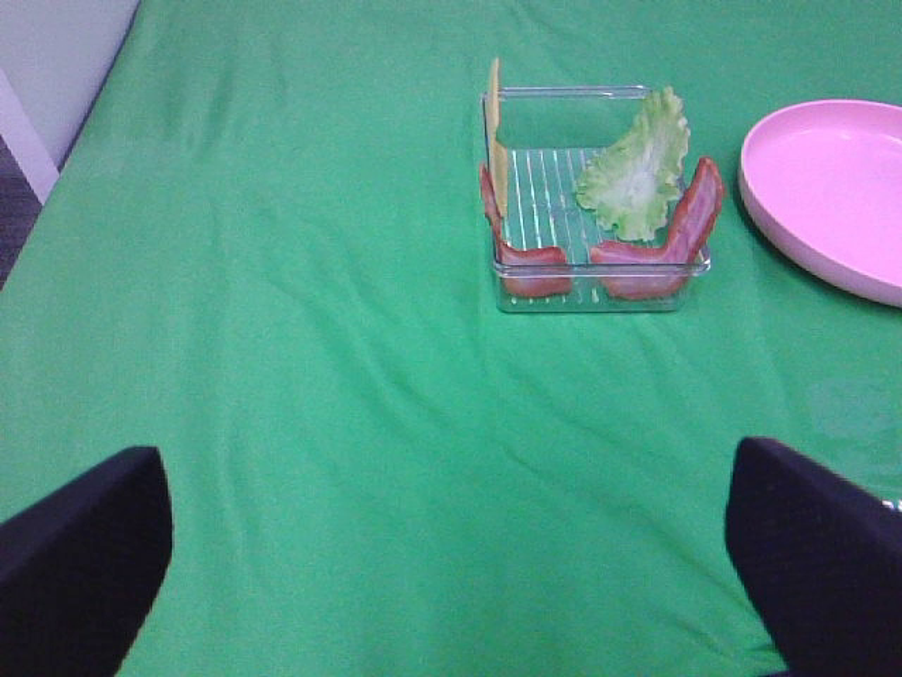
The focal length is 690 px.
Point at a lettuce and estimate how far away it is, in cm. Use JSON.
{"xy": [627, 184], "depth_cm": 52.6}
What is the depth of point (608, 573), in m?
0.354
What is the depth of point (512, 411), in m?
0.413
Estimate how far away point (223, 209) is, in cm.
52.3
